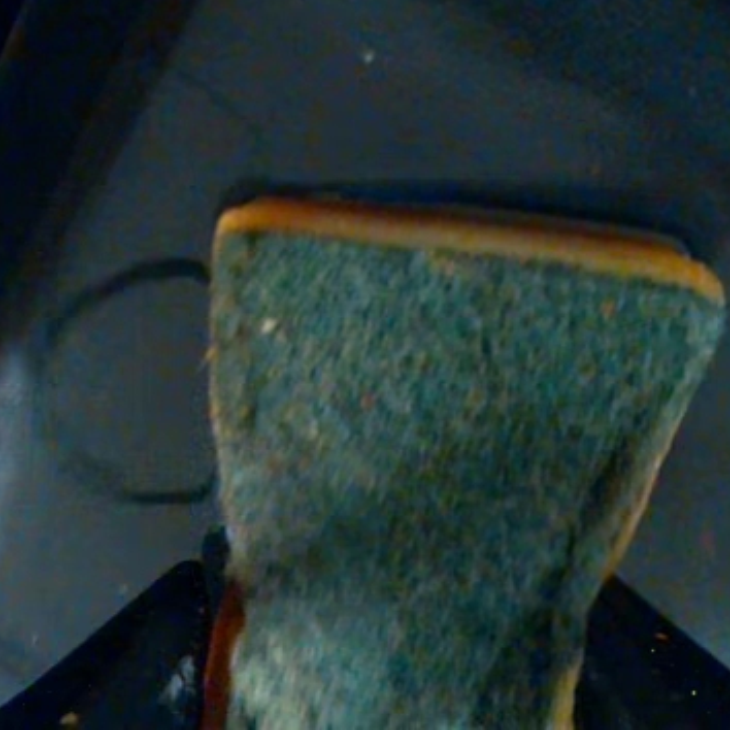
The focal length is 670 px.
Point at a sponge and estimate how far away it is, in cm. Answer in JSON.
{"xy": [462, 351], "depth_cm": 7.9}
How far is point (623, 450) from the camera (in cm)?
7.9
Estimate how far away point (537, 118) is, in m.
0.092
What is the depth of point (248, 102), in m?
0.094
